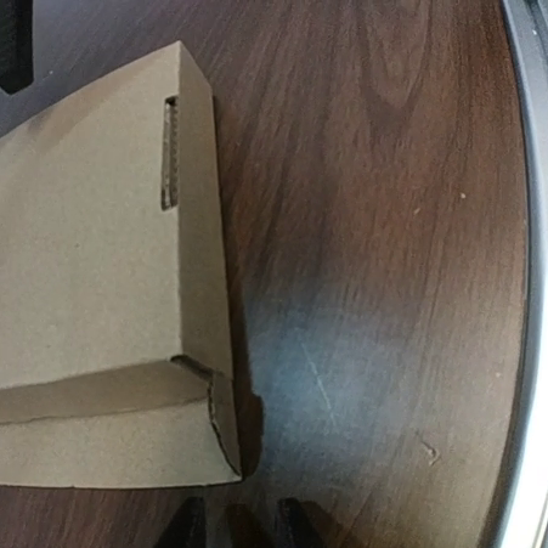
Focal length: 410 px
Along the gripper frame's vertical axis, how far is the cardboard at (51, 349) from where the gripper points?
34 millimeters up
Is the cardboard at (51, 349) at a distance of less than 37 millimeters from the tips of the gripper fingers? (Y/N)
N
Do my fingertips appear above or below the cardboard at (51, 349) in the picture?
below
